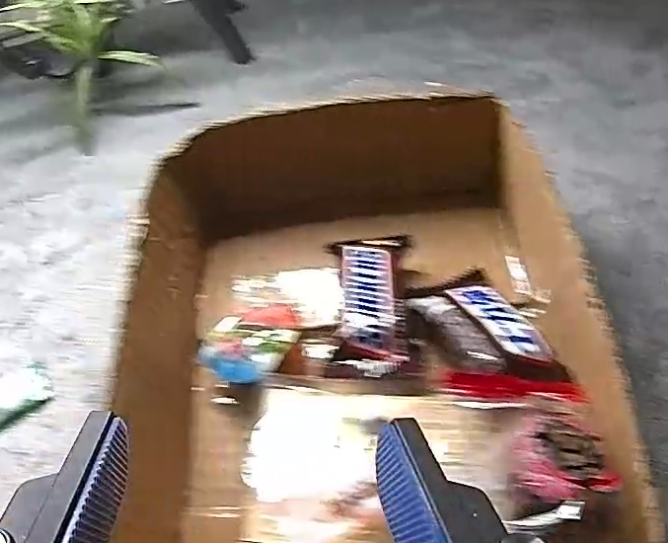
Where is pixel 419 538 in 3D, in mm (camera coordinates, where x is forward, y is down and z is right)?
(90, 42, 15)

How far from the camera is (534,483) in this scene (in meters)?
0.15

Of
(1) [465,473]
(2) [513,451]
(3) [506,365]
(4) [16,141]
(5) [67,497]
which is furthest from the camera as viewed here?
(4) [16,141]

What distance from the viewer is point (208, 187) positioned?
0.31 metres

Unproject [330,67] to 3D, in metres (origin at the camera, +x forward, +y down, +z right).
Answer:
(0.416, -0.144, 0.000)

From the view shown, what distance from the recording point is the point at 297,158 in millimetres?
302

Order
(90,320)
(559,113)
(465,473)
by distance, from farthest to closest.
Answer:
(559,113) → (90,320) → (465,473)

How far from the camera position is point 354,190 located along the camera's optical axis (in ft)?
1.04

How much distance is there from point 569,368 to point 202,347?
0.535 feet

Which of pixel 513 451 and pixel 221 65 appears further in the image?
pixel 221 65

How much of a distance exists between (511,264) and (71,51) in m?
0.33

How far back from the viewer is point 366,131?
29.4 centimetres

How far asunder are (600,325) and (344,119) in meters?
0.16

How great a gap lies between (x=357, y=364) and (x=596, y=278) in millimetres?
132

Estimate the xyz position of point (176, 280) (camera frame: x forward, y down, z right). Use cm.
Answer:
(27.1, 0.4, -7.2)

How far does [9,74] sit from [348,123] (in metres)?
0.40

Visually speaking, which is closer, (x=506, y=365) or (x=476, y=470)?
(x=476, y=470)

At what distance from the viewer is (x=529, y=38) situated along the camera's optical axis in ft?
1.35

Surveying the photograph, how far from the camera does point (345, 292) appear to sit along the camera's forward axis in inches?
10.00

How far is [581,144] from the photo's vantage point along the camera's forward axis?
0.34 meters

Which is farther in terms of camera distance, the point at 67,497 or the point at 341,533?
the point at 341,533

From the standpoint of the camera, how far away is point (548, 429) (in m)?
0.17

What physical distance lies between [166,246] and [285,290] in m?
0.06
